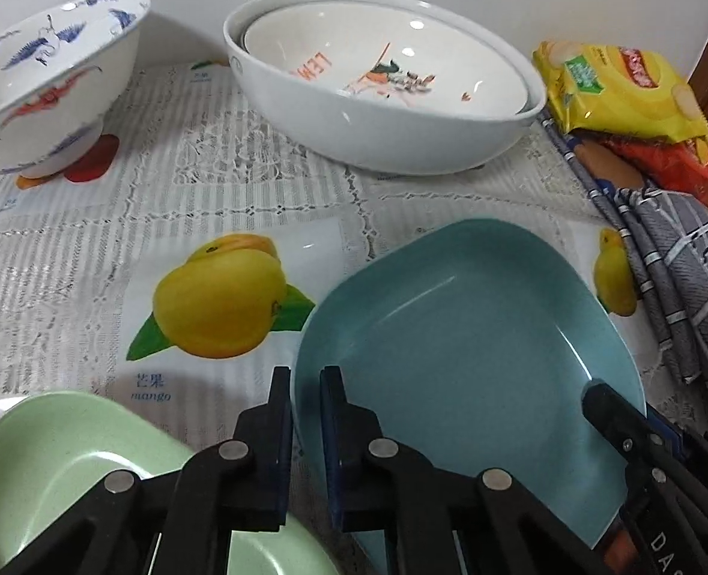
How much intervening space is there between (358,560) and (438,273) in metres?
0.12

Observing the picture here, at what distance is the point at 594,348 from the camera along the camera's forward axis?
145 mm

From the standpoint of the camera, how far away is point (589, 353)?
0.15 meters

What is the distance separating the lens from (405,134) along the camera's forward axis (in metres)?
0.15

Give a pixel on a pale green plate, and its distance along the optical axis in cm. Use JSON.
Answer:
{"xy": [69, 467], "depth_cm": 9.4}

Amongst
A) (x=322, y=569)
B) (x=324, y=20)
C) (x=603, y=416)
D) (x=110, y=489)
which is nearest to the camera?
(x=110, y=489)

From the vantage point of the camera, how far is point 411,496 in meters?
0.06

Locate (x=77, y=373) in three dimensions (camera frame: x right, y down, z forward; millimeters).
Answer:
(-115, 37, 121)

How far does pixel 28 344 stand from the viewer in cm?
12.0

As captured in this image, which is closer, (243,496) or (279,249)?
(243,496)

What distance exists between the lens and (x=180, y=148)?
0.19 m

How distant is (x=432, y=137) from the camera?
152 mm

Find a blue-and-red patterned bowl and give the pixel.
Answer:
(33, 84)

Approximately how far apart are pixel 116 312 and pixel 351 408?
11.1cm

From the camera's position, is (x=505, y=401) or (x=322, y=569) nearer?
(x=322, y=569)

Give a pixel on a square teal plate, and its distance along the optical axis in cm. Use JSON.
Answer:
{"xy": [460, 336], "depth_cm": 15.1}

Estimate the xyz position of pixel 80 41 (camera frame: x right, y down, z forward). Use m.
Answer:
(-0.203, -0.195, 0.178)

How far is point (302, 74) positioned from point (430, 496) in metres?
0.26

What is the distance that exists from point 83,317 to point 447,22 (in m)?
0.31

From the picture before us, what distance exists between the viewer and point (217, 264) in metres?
0.15
